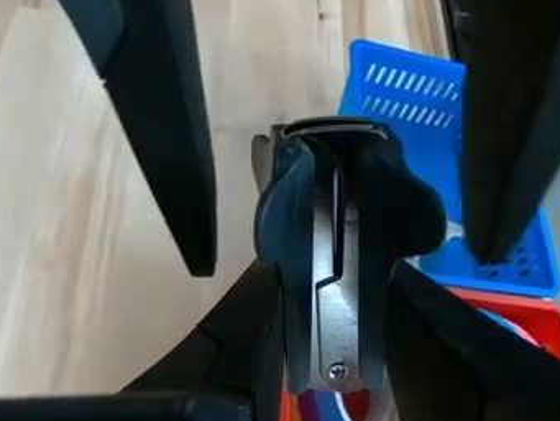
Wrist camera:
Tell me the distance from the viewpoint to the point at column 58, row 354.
9.9 inches.
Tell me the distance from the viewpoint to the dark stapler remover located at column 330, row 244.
3.6 inches.
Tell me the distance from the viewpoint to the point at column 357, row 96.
12.1 inches.
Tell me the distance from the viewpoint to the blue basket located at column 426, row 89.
13.7 inches.
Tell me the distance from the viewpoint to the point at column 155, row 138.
2.9 inches.
